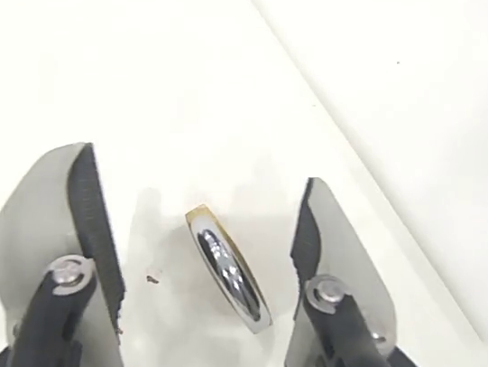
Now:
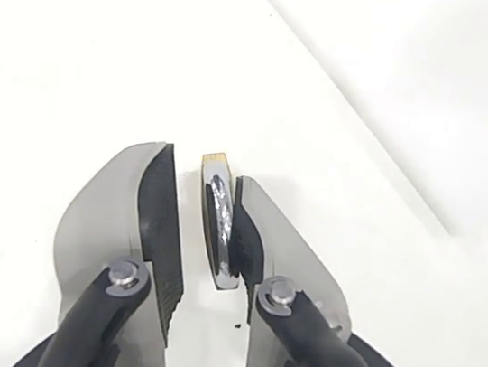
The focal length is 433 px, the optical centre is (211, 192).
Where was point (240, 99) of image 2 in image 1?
[277, 186]
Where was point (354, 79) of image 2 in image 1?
[392, 175]
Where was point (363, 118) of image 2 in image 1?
[398, 215]
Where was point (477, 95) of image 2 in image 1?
out of view
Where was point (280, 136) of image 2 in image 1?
hidden
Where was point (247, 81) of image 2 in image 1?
[286, 169]
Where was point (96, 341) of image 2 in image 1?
on the gripper
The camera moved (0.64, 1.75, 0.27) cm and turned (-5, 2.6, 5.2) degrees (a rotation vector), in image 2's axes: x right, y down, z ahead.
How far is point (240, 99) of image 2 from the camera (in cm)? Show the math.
In image 1: (277, 186)
Lens distortion: small
Corrected for the turn = (277, 186) rotated by (5, -2.6, -5.2) degrees = (255, 143)
Parallax in y = 143 - 99 = 44 px
Pixels from centre = 143 - 192 = -49 px
Depth = (focal length × move down - pixels from centre × move ahead) / parallax = (433 × 1.75 - (-49) × 0.27) / 44 = (757.75 - (-13.23)) / 44 = 770.98 / 44 = 17.5 cm
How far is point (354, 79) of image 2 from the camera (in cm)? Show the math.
In image 1: (392, 175)
Lens distortion: small
Corrected for the turn = (392, 175) rotated by (5, -2.6, -5.2) degrees = (367, 122)
Parallax in y = 122 - 79 = 43 px
Pixels from centre = 122 - 192 = -70 px
Depth = (focal length × move down - pixels from centre × move ahead) / parallax = (433 × 1.75 - (-70) × 0.27) / 43 = (757.75 - (-18.9)) / 43 = 776.65 / 43 = 18.1 cm
